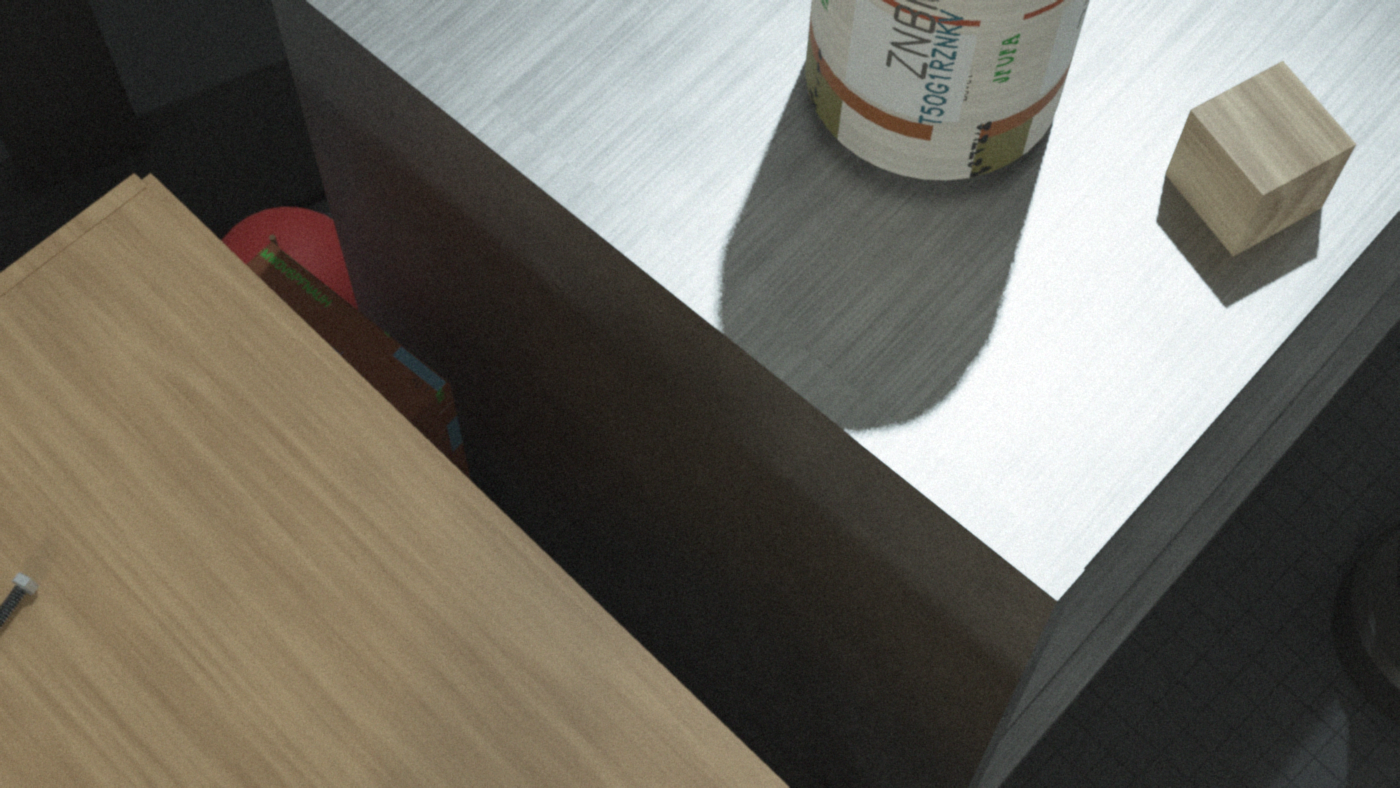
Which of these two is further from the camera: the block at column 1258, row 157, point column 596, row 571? point column 596, row 571
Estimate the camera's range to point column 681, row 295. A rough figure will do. roughly 554 mm
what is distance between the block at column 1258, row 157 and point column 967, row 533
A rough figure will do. roughly 127 mm
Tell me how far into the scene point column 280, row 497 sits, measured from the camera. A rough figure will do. roughly 548 mm
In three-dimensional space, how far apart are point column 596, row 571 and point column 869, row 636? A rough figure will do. roughly 198 mm
